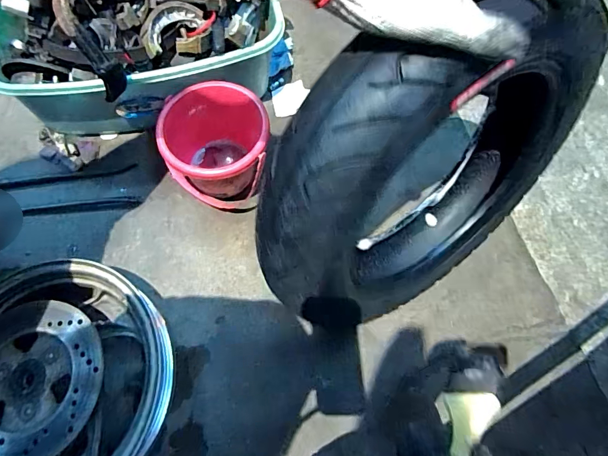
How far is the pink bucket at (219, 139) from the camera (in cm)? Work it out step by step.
Endpoints: (222, 81), (222, 211)
Real size ≈ 19.1 cm
Apparent size = 211 - 81 = 130 px
Focal length ≈ 400 px
Distance = focal length × real size / apparent size = 400 × 19.1 / 130 = 58.8 cm
